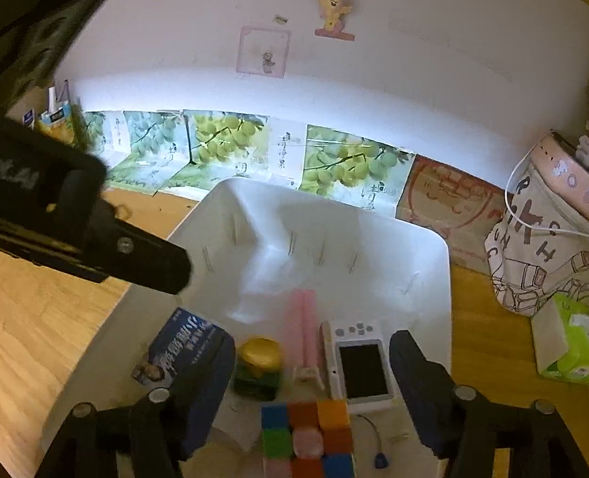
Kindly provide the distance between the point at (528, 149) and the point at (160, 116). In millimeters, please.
581 mm
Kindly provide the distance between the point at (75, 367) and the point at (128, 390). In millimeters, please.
61 mm
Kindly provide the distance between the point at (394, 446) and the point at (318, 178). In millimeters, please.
375 mm
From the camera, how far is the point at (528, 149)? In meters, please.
0.292 m
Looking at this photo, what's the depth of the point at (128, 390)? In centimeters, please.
18.6 cm
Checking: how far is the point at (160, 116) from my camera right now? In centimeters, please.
43.9 cm
